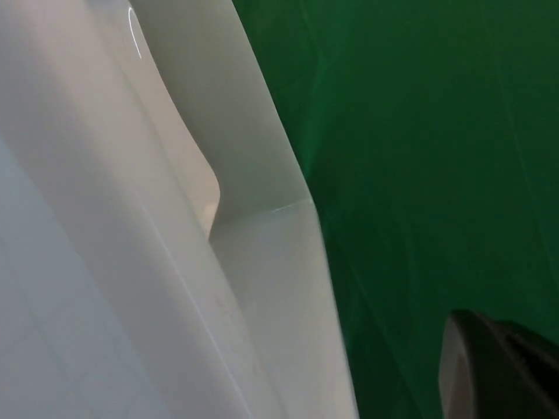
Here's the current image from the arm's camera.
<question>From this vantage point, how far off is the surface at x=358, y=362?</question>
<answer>~78.9 centimeters</answer>
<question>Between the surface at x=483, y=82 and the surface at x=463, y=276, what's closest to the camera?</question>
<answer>the surface at x=483, y=82</answer>
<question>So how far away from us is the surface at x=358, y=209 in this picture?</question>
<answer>~66.6 centimeters</answer>
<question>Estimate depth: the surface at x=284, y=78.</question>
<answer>~59.8 centimeters</answer>
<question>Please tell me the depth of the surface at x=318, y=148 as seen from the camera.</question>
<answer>~63.2 centimeters</answer>
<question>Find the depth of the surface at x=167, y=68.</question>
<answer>~56.7 centimeters</answer>
